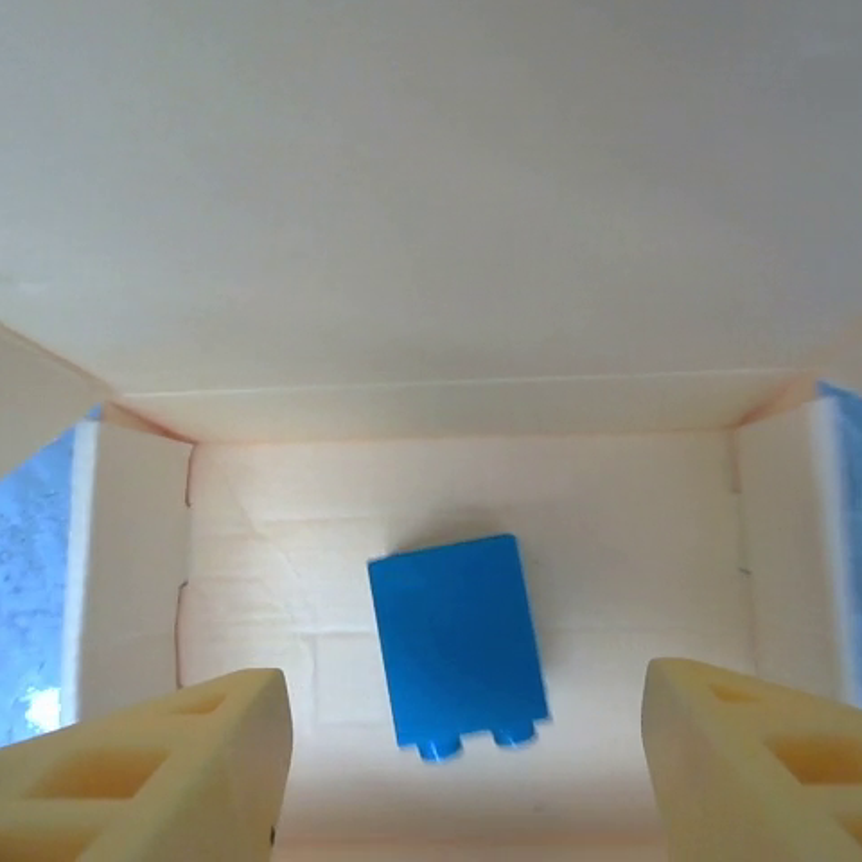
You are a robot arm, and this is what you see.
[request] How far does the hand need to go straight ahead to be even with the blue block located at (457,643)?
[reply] 4.2 centimetres
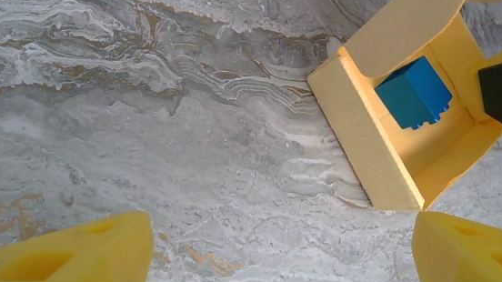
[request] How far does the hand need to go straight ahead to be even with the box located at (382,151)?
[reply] 11.1 centimetres
